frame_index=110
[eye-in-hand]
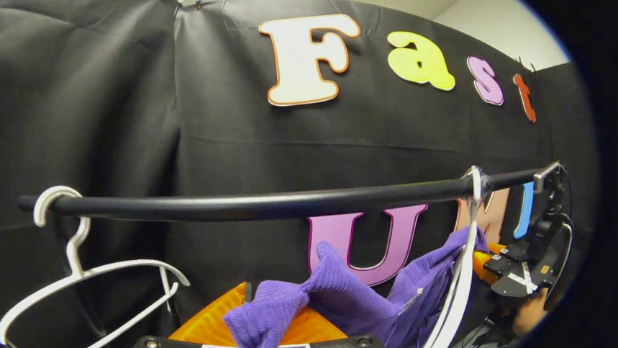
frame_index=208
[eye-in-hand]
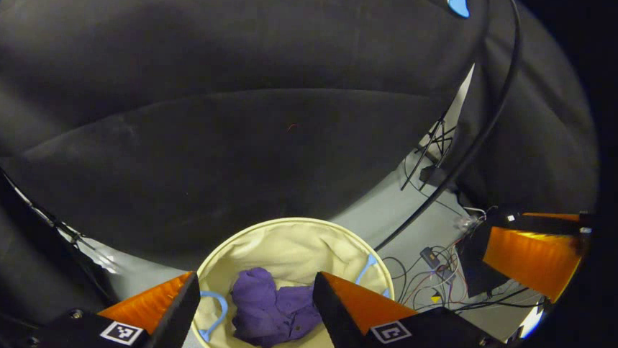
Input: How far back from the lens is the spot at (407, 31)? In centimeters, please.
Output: Somewhere near 39.6 centimeters.
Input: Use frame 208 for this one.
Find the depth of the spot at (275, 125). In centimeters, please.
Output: I'd say 44.9 centimeters.
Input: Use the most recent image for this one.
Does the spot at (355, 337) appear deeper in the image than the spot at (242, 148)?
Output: no
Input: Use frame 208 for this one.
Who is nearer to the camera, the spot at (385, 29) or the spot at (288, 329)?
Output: The spot at (385, 29).
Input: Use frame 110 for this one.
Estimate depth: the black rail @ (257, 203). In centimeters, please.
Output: It's roughly 11.9 centimeters from the lens.
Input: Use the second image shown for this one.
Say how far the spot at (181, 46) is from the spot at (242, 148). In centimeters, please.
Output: I get 25.8 centimeters.
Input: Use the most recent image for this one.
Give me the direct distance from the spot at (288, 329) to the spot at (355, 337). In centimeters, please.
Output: 61.5 centimeters
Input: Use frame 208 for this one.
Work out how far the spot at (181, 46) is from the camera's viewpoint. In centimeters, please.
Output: I'd estimate 25.4 centimeters.
